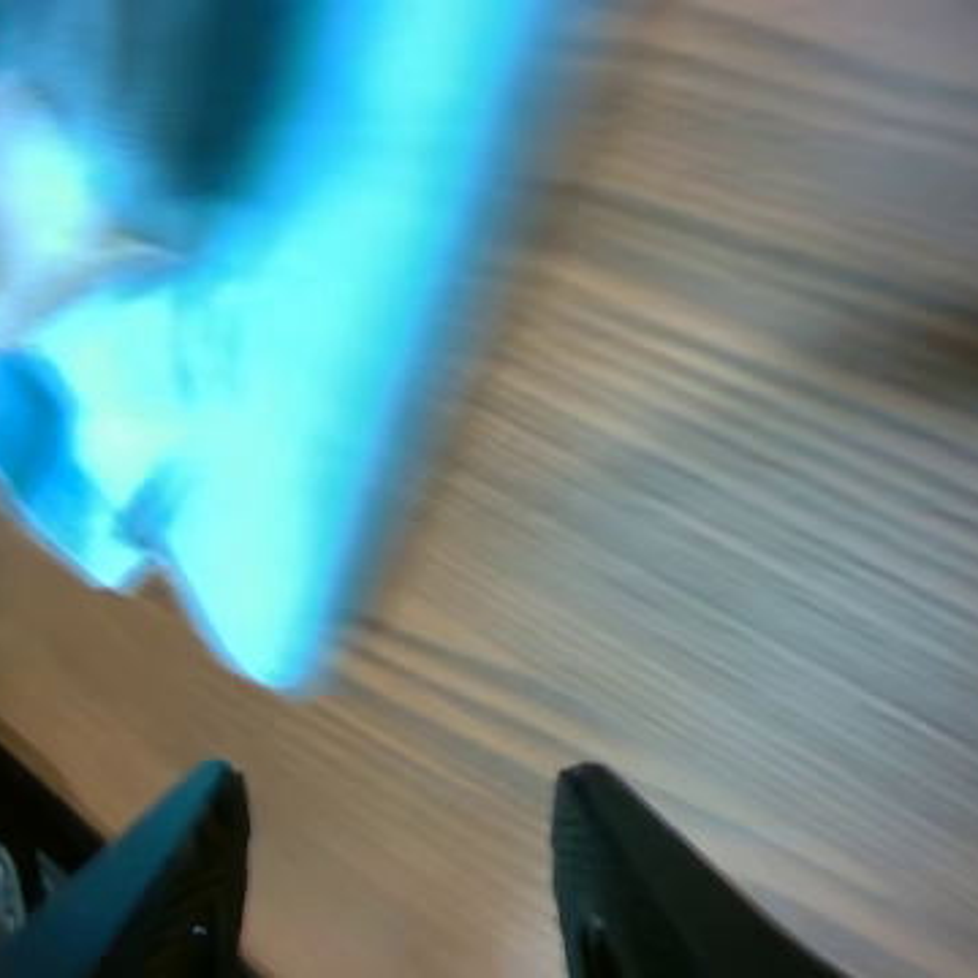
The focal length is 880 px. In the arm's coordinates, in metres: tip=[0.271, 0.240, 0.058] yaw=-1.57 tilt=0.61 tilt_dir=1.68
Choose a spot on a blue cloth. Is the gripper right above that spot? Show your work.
Blue cloth: at (196, 430)
Spot straight below the gripper: (635, 540)
Gap right in the picture ≈ -0.092 m
Gap up in the picture ≈ -0.002 m
Picture right, in the arm's axes = (cos(yaw), sin(yaw)) = (cos(-1.57), sin(-1.57)) = (0.001, -1.000)
Picture up, in the arm's axes = (-sin(yaw), cos(yaw)) = (1.000, 0.001)
Move = gap right × picture right + gap up × picture up = -0.092 × (0.001, -1.000) + (-0.002) × (1.000, 0.001) = (-0.002, 0.092) m
Goal = tip + move = (0.271, 0.240) + (-0.002, 0.092) = (0.269, 0.332) m
Distance to move = √((-0.002)² + 0.092²) = 0.092 m
Lined up (within 0.02 m)? 0.092 ≥ 0.02, so no
